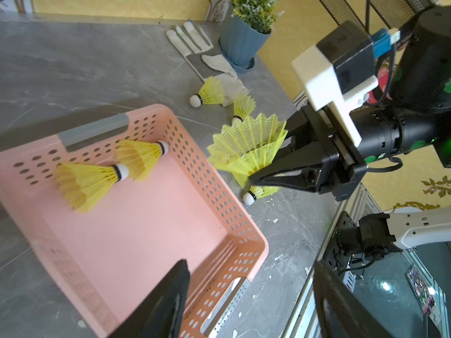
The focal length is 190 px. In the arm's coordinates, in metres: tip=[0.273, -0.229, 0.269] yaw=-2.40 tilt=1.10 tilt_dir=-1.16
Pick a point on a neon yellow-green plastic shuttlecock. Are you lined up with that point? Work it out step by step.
Neon yellow-green plastic shuttlecock: pixel (85, 181)
Where the gripper would land if lowered straight down: (156, 279)
Error right in the picture ~ -0.118 m
Error up in the picture ~ 0.101 m
Picture right, in the arm's axes = (cos(yaw), sin(yaw)) = (cos(-2.40), sin(-2.40)) = (-0.737, -0.675)
Picture up, in the arm's axes = (-sin(yaw), cos(yaw)) = (0.675, -0.737)
Move = error right * picture right + error up * picture up = -0.118 * (-0.737, -0.675) + 0.101 * (0.675, -0.737) = (0.155, 0.005) m
New position = tip + move = (0.273, -0.229) + (0.155, 0.005) = (0.428, -0.224) m
Distance to move = sqrt(0.155**2 + 0.005**2) = 0.155 m
Lined up (within 0.02 m)? 0.155 >= 0.02, so no
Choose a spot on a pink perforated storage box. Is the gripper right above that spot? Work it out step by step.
Pink perforated storage box: pixel (108, 251)
Where the gripper would land if lowered straight down: (156, 279)
Error right in the picture ~ -0.071 m
Error up in the picture ~ 0.031 m
Picture right, in the arm's axes = (cos(yaw), sin(yaw)) = (cos(-2.40), sin(-2.40)) = (-0.737, -0.675)
Picture up, in the arm's axes = (-sin(yaw), cos(yaw)) = (0.675, -0.737)
Move = error right * picture right + error up * picture up = -0.071 * (-0.737, -0.675) + 0.031 * (0.675, -0.737) = (0.073, 0.025) m
New position = tip + move = (0.273, -0.229) + (0.073, 0.025) = (0.346, -0.204) m
Distance to move = sqrt(0.073**2 + 0.025**2) = 0.077 m
Lined up (within 0.02 m)? 0.077 >= 0.02, so no
